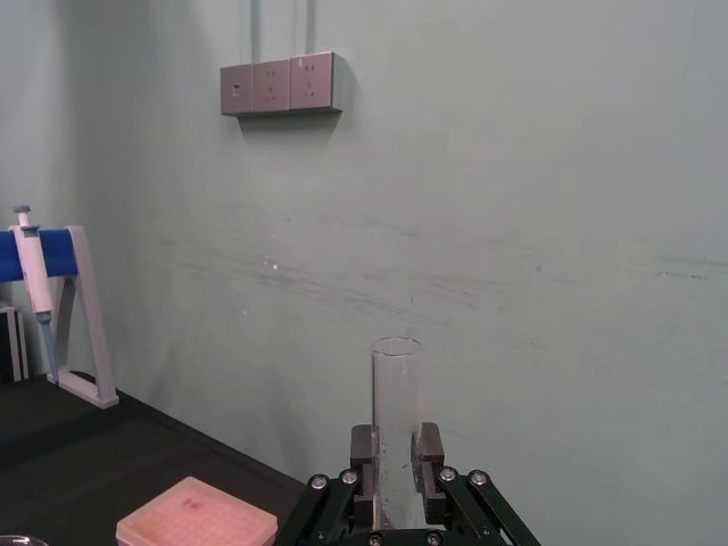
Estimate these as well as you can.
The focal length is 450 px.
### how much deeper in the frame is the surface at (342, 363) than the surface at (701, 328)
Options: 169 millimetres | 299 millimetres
299 millimetres

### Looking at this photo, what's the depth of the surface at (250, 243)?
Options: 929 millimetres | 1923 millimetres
929 millimetres

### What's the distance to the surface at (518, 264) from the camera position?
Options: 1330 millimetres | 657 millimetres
657 millimetres

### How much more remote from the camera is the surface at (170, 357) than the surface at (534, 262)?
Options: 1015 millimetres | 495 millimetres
495 millimetres

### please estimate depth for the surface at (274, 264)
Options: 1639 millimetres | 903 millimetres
903 millimetres

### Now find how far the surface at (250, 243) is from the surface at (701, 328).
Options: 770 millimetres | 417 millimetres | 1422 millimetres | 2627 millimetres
770 millimetres

